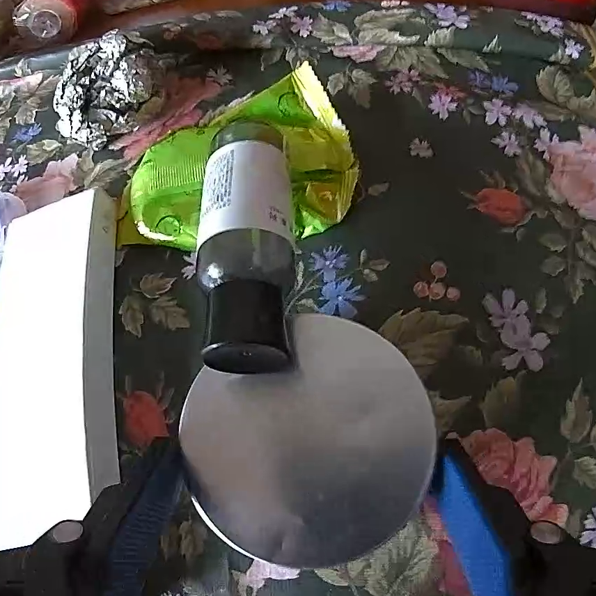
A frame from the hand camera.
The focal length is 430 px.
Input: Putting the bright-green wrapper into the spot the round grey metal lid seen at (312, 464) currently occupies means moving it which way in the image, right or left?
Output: right
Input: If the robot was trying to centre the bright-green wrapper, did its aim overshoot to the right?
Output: yes
